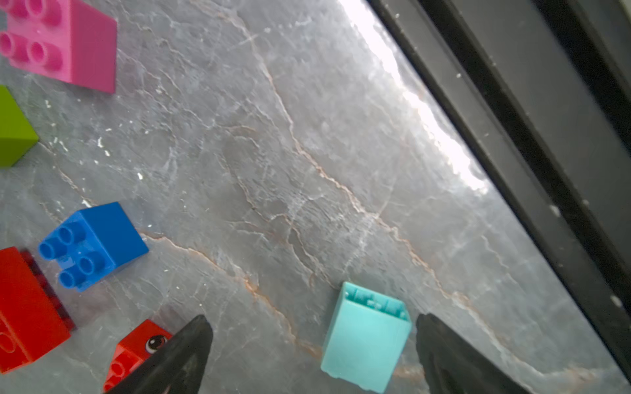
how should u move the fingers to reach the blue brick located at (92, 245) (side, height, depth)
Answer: Left 0.110 metres, up 0.019 metres and forward 0.026 metres
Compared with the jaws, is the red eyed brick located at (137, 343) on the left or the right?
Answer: Left
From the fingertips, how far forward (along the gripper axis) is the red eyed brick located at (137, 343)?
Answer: 0.014 metres
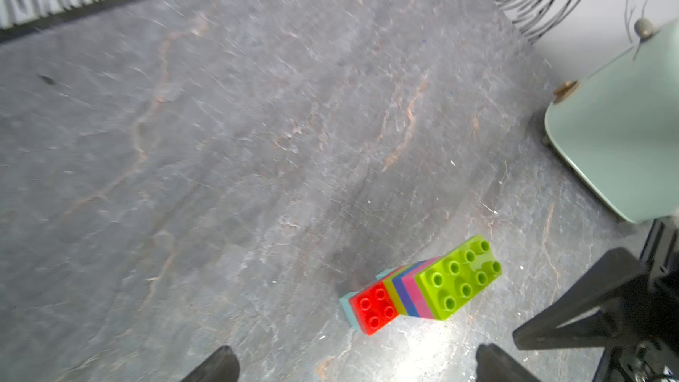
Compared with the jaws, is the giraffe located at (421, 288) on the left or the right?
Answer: Right
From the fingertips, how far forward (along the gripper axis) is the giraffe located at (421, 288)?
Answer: 0.072 metres
